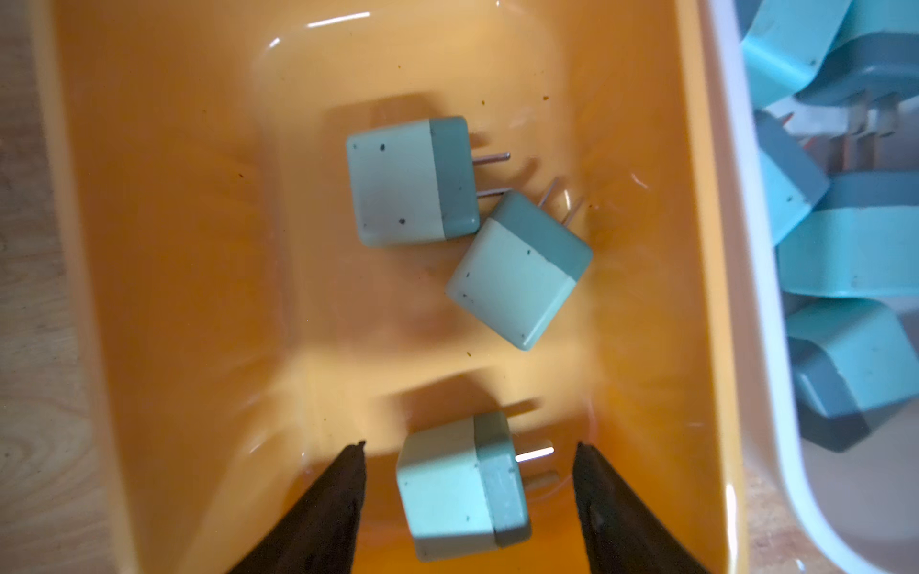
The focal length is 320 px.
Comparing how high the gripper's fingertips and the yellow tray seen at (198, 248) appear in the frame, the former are lower.
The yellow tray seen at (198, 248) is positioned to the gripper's left.
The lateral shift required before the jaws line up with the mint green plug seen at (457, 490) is 0.3 cm to the left.
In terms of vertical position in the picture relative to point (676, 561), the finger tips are further up.
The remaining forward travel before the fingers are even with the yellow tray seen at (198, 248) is 3.9 cm.
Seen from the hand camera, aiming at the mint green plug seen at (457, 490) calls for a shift down.
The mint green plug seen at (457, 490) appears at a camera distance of 12.1 cm.
